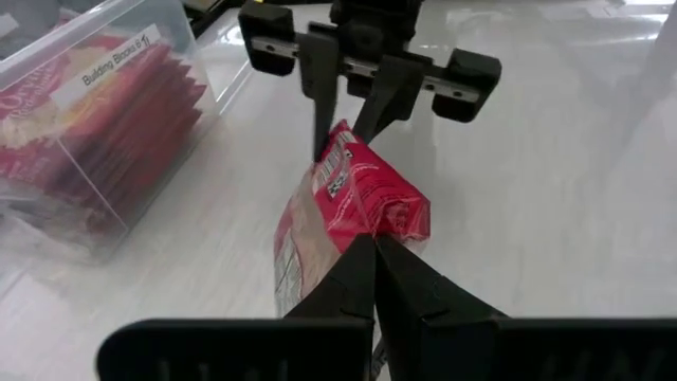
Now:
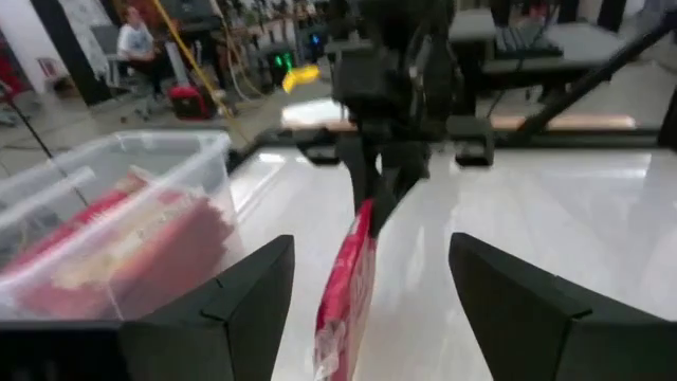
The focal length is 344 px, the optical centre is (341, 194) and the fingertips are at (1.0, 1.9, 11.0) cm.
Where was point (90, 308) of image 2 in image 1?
[43, 166]
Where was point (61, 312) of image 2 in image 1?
[13, 174]
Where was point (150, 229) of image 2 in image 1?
[98, 75]
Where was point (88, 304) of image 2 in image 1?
[41, 162]
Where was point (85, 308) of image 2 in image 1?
[38, 167]
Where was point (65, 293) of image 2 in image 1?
[13, 153]
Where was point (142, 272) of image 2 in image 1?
[99, 127]
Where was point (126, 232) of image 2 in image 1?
[67, 77]
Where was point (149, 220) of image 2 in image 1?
[94, 65]
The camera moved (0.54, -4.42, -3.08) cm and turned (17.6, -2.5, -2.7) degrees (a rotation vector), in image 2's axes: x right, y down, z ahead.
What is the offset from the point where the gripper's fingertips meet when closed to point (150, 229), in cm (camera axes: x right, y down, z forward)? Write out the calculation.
Match in image 1: (98, 75)
Lens distortion: small
Without the rotation = (98, 75) rotated by (-17.6, 2.5, 2.7) degrees = (136, 177)
Parallax in y = 177 − 229 = -52 px
Pixels from centre = 177 − 194 = -17 px
Depth = (focal length × move down − pixels from centre × move ahead) ÷ parallax = (344 × (-4.42) − (-17) × (-3.08)) ÷ (-52) = (-1520.48 − 52.36) ÷ (-52) = -1572.84 ÷ (-52) = 30.2 cm
Right of the camera = (x − centre x) × depth ÷ focal length = (150 − 341) × 30.2 ÷ 344 = -16.8 cm
Down from the camera = (y − centre y) × depth ÷ focal length = (229 − 194) × 30.2 ÷ 344 = 3.1 cm
From the fingertips = (right, down, depth) − fingertips = (-16.8, 3.1, 30.2) − (1.0, 1.9, 11.0) = (-17.8, 1.2, 19.2) cm
Is that point where the fingertips would close? no
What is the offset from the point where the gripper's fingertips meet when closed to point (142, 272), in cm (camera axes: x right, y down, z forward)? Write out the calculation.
Match in image 1: (99, 127)
Lens distortion: small
Without the rotation = (99, 127) rotated by (-17.6, 2.5, 2.7) degrees = (125, 224)
Parallax in y = 224 − 272 = -48 px
Pixels from centre = 224 − 194 = 30 px
Depth = (focal length × move down − pixels from centre × move ahead) ÷ parallax = (344 × (-4.42) − 30 × (-3.08)) ÷ (-48) = (-1520.48 − (-92.4)) ÷ (-48) = -1428.08 ÷ (-48) = 29.8 cm
Right of the camera ≈ -17.5 cm
Down from the camera ≈ 6.9 cm
From the fingertips = (right, down, depth) − fingertips = (-17.5, 6.9, 29.8) − (1.0, 1.9, 11.0) = (-18.5, 5.0, 18.8) cm
Is that point where the fingertips would close? no
